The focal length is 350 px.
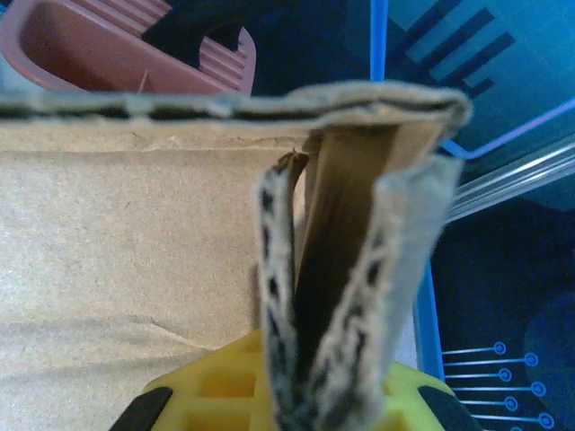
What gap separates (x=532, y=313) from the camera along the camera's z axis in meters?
0.494

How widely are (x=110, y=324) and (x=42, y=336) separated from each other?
0.076ft

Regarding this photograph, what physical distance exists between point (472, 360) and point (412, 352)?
0.095 metres

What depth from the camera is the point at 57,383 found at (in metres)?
0.133

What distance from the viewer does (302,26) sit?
390 mm

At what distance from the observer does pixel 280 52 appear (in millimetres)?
420

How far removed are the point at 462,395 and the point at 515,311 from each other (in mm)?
153

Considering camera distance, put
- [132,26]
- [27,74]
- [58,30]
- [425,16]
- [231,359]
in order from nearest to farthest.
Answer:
[231,359]
[27,74]
[58,30]
[132,26]
[425,16]

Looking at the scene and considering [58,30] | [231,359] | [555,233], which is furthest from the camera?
[555,233]

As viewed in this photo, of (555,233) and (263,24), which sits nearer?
(263,24)

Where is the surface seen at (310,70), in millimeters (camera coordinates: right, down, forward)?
(27, -186, 439)

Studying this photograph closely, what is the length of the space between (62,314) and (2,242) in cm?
3.4

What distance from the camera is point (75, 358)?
0.445 feet

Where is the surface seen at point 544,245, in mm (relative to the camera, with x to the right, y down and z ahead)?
(375, 39, 509)

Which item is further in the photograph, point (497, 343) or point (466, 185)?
point (466, 185)

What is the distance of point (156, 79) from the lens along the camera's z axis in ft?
0.691

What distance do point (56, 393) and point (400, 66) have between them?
17.62 inches

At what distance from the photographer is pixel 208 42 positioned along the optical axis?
0.239 metres

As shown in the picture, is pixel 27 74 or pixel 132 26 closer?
pixel 27 74

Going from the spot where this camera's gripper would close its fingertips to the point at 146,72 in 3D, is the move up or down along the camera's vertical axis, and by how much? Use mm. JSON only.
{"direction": "up", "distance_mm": 122}

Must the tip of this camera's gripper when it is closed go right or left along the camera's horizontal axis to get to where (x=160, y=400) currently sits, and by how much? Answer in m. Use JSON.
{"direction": "left", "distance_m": 0.023}

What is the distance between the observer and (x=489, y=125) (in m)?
0.495

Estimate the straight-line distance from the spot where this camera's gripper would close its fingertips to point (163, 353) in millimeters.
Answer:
78

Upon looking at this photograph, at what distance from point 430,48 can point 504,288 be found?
14.71 inches

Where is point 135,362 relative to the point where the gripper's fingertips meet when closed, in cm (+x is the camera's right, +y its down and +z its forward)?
(-6.4, 2.4, 4.9)

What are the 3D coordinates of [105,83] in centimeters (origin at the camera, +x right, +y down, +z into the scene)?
(-10.9, -8.1, 20.8)

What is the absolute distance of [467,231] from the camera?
0.622 metres
